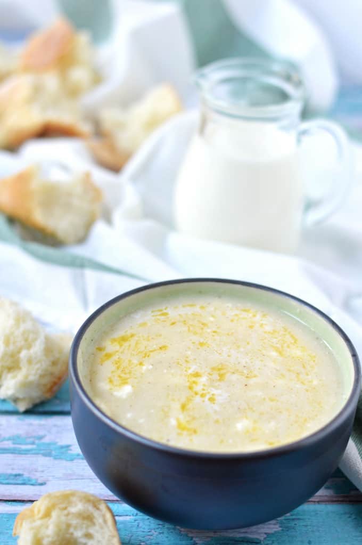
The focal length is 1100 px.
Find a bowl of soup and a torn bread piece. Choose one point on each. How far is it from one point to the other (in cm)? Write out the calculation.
Bowl of soup: pixel (213, 400), depth ≈ 53.1 cm
Torn bread piece: pixel (131, 125), depth ≈ 97.8 cm
Difference in the image plane ≈ 20.2 cm
Depth difference = 97.8 - 53.1 = 44.7 cm
Distance = √(difference in the image plane² + depth difference²) = √(20.2² + 44.7²) = 49.1 cm
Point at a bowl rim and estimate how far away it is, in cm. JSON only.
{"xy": [211, 454], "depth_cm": 48.4}
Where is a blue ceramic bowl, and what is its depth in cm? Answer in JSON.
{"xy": [209, 472], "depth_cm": 48.9}
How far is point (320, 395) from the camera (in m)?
0.540
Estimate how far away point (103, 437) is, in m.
0.508
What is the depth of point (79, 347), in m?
0.549
